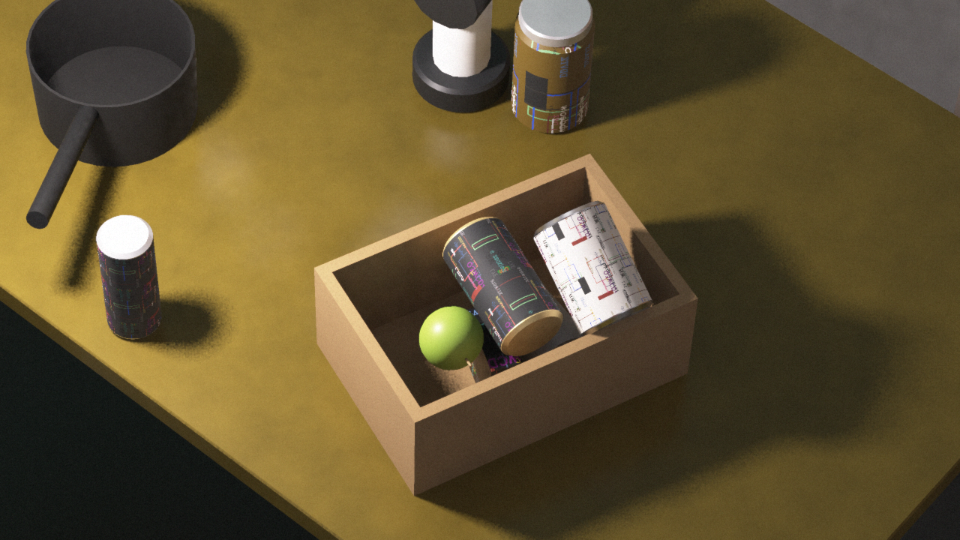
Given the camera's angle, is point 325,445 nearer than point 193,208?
Yes

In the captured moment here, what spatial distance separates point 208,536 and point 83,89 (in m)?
0.94

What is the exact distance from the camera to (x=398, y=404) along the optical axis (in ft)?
8.50

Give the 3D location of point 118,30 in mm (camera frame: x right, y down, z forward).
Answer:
(-378, -250, 2973)

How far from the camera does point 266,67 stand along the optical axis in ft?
9.79

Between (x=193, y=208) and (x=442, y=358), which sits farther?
(x=193, y=208)

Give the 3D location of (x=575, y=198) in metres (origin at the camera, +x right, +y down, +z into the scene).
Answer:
(0.094, -0.070, 2.786)

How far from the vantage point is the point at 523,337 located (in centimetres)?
263.2

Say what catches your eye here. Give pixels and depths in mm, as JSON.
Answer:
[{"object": "pot", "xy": [109, 85], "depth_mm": 2957}]

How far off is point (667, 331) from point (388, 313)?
0.28 metres

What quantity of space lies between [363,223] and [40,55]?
1.248ft

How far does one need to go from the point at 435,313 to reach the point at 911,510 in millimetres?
482

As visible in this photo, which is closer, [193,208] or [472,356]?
[472,356]

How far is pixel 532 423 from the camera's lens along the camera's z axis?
8.771ft

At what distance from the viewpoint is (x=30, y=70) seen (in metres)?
2.86

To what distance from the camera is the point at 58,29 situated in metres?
2.93

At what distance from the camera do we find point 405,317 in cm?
278.4

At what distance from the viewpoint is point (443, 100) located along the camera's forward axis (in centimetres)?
293.7
